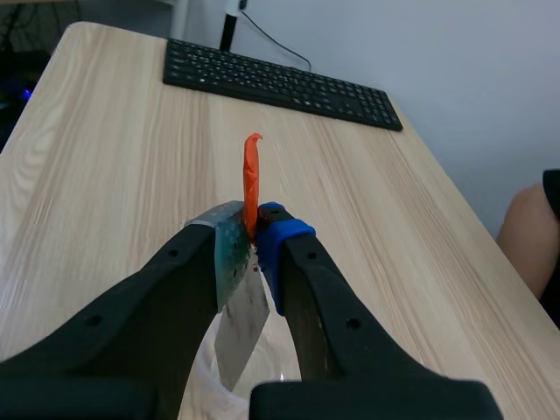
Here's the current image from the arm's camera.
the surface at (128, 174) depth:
35.1 centimeters
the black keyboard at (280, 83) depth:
56.2 centimeters
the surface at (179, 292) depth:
8.4 centimeters
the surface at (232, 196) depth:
37.8 centimeters
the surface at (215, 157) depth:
41.3 centimeters
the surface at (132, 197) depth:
33.4 centimeters
